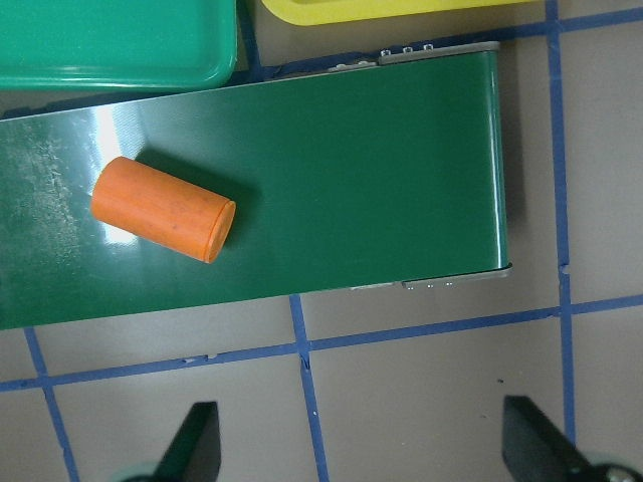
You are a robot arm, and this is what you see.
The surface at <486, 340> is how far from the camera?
Approximately 425 mm.

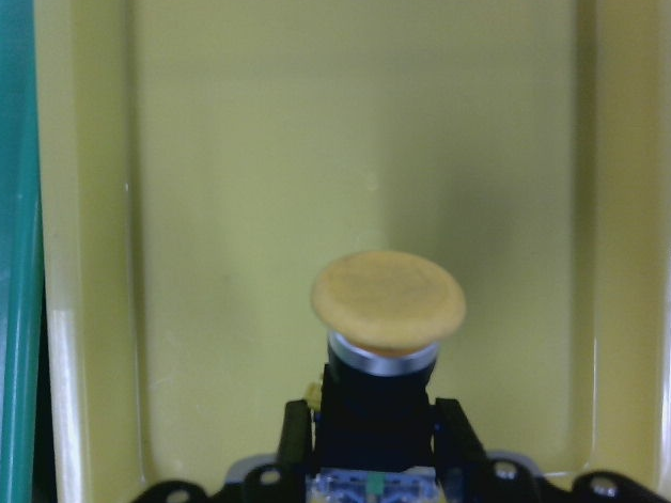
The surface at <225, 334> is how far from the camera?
Approximately 226 mm.

